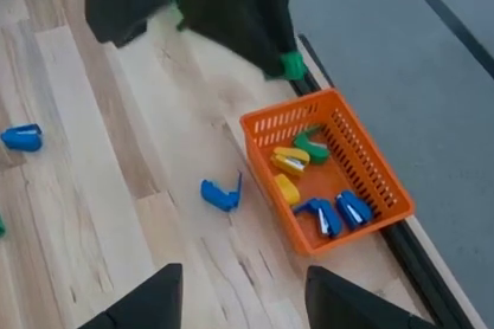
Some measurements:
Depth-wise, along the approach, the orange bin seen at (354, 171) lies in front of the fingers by 12 in.
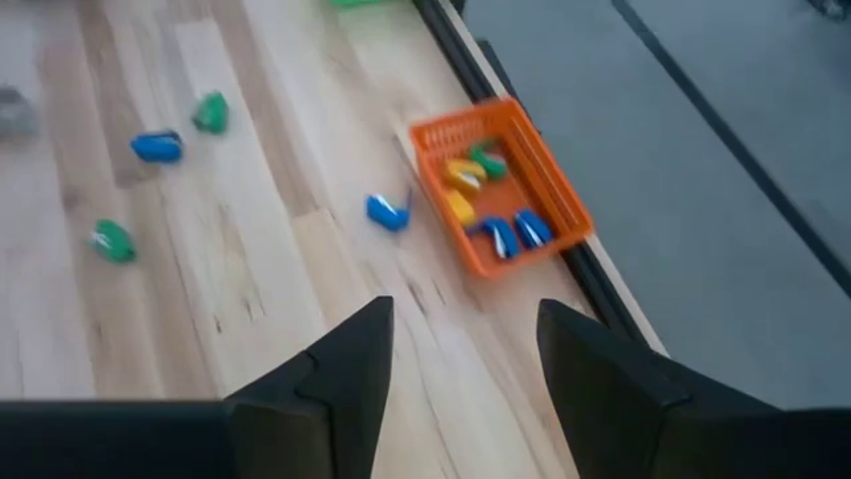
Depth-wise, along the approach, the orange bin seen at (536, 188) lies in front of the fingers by 12 in.
